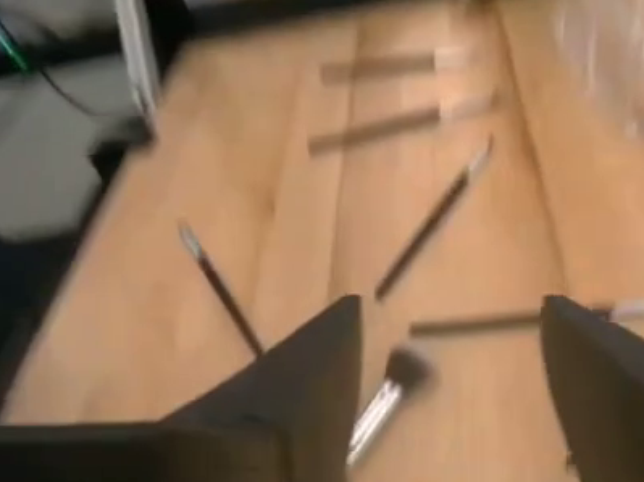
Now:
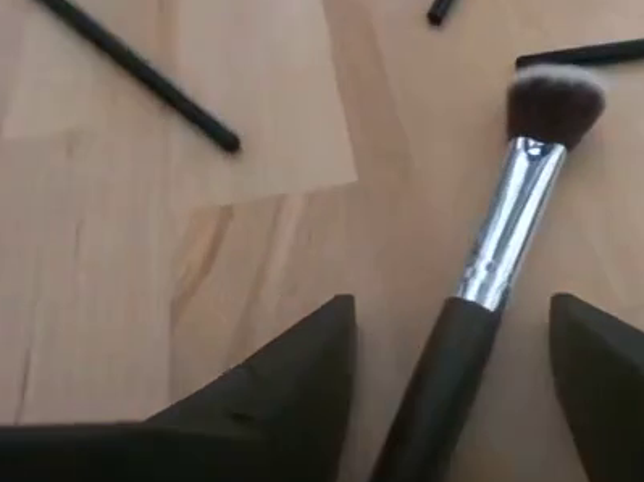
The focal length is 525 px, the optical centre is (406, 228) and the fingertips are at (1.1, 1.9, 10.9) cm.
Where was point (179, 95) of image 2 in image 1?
[248, 326]
